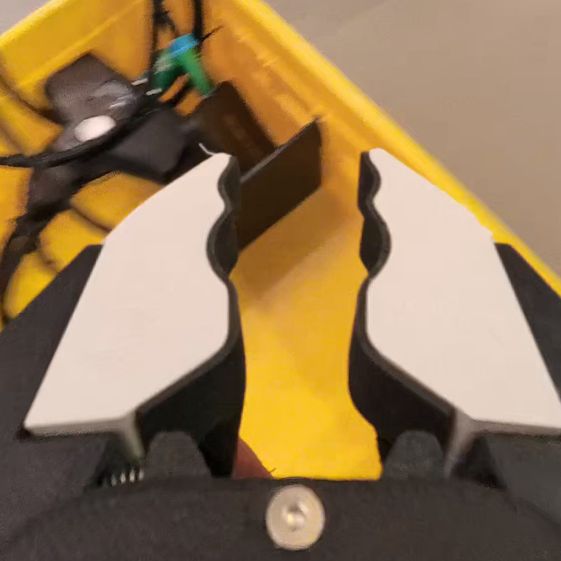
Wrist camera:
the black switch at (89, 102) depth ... 25 centimeters.
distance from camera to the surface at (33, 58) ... 25 centimeters.
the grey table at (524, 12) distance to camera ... 28 centimeters.
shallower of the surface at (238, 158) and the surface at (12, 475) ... The surface at (12, 475).
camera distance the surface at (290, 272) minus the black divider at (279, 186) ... 4 centimeters.
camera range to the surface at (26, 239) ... 25 centimeters.
